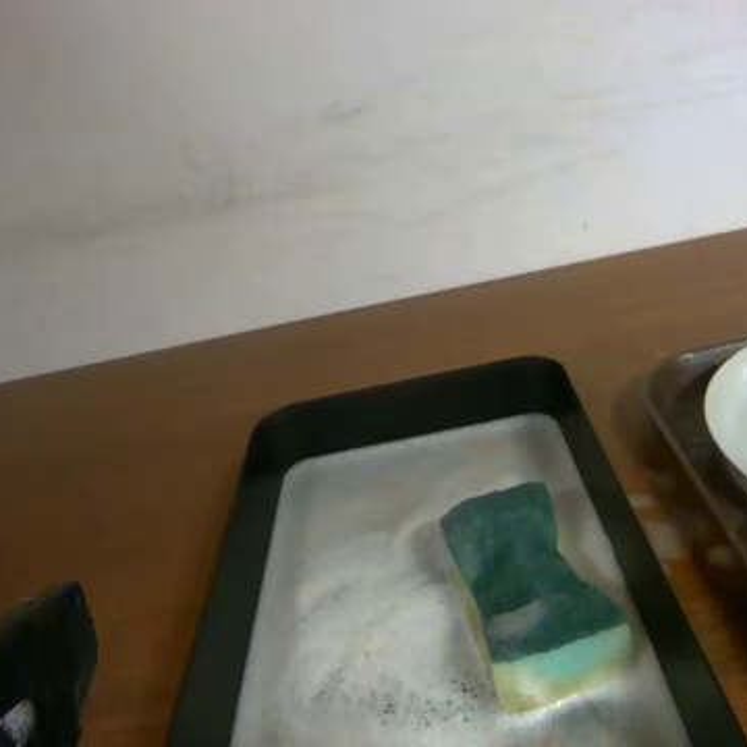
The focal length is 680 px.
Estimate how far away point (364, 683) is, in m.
0.28
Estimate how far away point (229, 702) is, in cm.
27.5
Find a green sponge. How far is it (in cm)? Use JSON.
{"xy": [532, 592], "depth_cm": 26.4}
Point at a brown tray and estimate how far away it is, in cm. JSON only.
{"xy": [675, 405], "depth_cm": 40.1}
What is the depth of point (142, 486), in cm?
44.7
